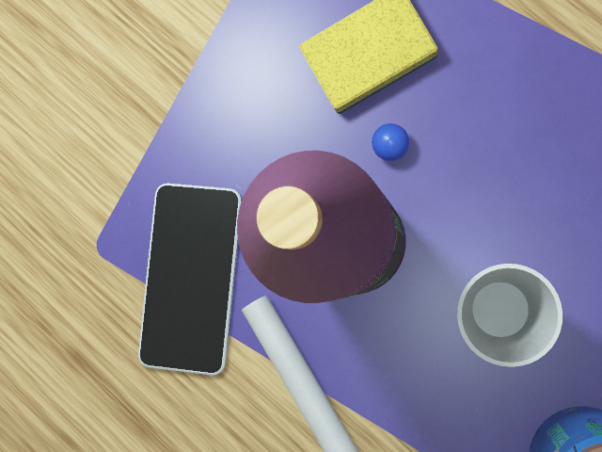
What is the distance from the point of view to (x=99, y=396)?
2.466 feet

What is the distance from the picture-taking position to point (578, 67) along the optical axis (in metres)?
0.700

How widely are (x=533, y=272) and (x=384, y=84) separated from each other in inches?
8.22

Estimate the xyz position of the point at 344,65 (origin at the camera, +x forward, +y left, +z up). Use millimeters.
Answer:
(705, -36, 132)

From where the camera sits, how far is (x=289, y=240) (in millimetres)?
415

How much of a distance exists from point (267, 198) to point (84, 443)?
0.428 meters

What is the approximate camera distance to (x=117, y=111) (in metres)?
0.764

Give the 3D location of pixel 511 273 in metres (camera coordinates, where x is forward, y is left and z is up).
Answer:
(0.633, -0.155, -0.035)

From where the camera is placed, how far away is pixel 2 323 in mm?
770

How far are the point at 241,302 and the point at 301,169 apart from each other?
28.7cm

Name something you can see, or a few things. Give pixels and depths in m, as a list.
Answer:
- sponge (369, 51): 0.703 m
- bottle (319, 229): 0.425 m
- ball (390, 142): 0.691 m
- phone (190, 279): 0.735 m

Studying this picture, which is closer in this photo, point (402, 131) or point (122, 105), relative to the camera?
point (402, 131)

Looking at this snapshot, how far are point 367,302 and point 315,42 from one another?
0.721ft

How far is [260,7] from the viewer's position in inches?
29.40

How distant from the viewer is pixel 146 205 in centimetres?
75.4

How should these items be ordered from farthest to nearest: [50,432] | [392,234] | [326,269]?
[50,432] → [392,234] → [326,269]

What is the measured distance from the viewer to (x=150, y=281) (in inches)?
29.15

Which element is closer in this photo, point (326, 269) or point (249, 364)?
point (326, 269)
